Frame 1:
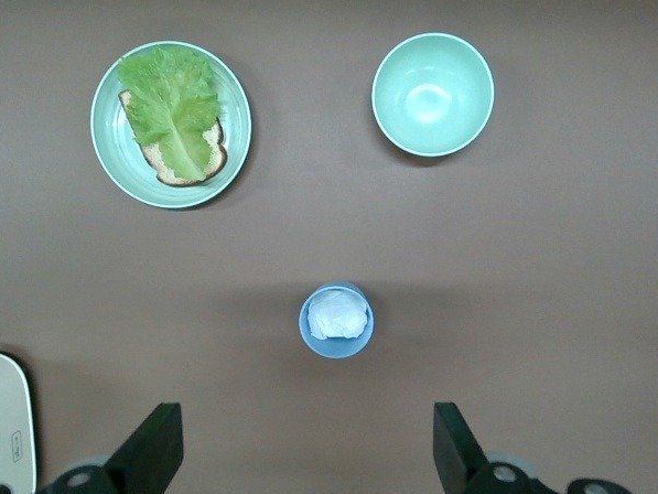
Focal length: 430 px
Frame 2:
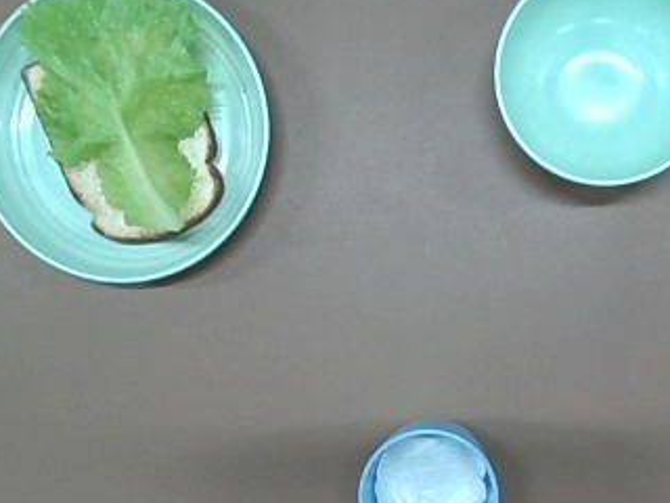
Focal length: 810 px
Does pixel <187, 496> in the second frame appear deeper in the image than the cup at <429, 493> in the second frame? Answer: Yes
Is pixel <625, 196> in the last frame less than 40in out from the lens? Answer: Yes
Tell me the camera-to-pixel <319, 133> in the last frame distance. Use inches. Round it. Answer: Approximately 22in
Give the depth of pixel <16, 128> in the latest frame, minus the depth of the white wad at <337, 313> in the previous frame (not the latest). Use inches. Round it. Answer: 3in
